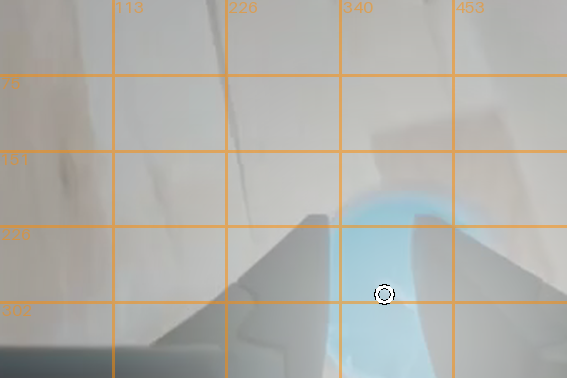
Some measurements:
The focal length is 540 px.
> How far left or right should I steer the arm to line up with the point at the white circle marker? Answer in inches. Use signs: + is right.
+0.2
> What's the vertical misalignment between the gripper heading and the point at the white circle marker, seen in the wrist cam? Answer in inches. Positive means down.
+1.0
